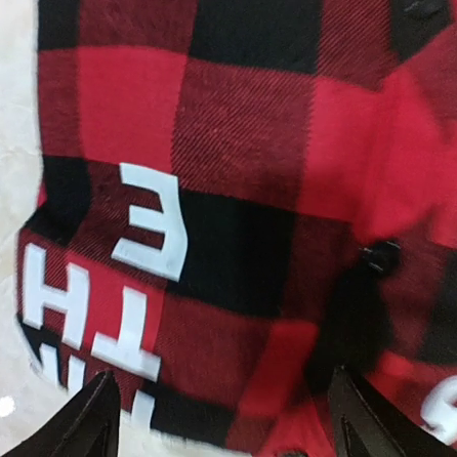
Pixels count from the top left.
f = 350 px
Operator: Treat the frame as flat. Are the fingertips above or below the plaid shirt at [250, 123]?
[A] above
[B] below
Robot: [B] below
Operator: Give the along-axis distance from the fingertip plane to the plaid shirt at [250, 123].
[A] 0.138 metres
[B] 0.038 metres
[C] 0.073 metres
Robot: [B] 0.038 metres
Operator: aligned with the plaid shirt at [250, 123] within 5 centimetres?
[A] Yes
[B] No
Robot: [B] No
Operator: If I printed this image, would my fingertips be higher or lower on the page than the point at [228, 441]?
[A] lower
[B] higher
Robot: [B] higher
